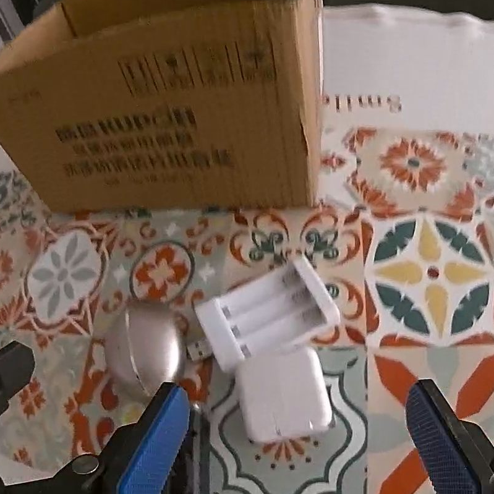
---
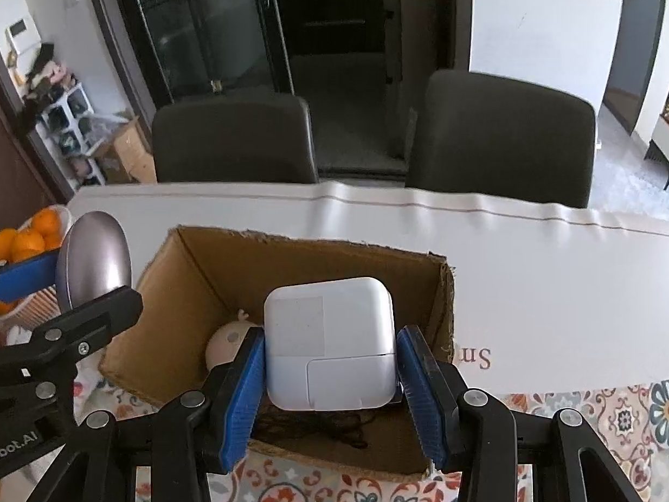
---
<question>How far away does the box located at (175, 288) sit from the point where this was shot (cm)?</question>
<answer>28.1</answer>
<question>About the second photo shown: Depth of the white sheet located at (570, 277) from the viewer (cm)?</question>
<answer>35.9</answer>
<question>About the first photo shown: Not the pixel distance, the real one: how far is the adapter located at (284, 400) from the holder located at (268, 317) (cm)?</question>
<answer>5.8</answer>
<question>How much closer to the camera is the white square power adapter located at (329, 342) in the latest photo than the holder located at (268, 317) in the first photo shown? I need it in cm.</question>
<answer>12.0</answer>
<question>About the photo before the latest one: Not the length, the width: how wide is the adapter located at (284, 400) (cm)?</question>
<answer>4.4</answer>
